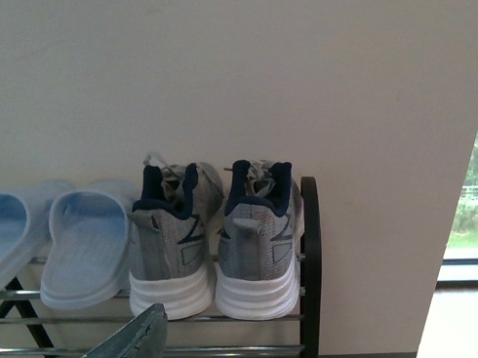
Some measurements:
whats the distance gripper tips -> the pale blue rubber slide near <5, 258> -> 412 millimetres
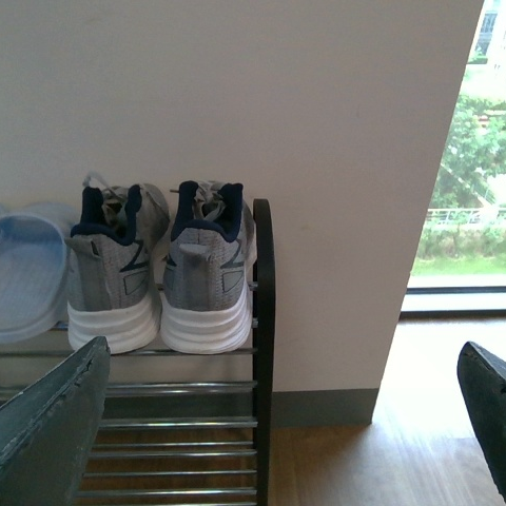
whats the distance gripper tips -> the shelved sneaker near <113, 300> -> 294 millimetres
